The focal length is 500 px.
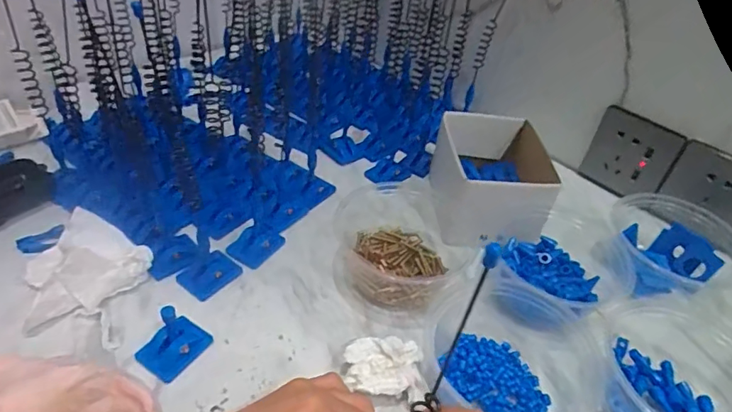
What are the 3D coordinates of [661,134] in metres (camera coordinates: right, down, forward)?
(0.304, -0.073, 0.516)

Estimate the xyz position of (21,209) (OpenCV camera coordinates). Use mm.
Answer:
(-308, 3, 448)

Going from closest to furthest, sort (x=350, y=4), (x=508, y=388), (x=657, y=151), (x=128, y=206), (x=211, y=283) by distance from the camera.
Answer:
(x=508, y=388)
(x=211, y=283)
(x=128, y=206)
(x=657, y=151)
(x=350, y=4)

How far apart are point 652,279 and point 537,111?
0.780ft

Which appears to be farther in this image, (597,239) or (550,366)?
(597,239)

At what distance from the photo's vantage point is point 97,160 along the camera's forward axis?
1.670ft

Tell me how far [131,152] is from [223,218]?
5.62 inches

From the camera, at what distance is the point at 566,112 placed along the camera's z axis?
1.894 feet

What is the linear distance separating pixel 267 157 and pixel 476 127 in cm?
22.2

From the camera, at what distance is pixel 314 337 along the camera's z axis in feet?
1.277

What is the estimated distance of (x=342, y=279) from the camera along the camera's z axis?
0.433 meters

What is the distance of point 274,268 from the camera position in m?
0.432

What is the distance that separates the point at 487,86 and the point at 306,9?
0.876 ft

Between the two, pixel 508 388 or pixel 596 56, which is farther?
pixel 596 56

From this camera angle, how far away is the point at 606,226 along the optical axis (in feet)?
1.607

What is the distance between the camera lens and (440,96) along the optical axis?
1.993 feet

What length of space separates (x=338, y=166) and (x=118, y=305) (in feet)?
0.850

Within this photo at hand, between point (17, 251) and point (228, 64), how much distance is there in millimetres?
354

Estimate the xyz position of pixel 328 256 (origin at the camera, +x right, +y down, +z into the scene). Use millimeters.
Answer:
(-34, 46, 453)

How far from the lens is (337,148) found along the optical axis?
0.569 metres

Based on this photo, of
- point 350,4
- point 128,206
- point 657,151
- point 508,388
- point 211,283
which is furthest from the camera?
point 350,4

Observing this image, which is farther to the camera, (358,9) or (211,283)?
(358,9)

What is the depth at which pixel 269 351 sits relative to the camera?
37.5cm
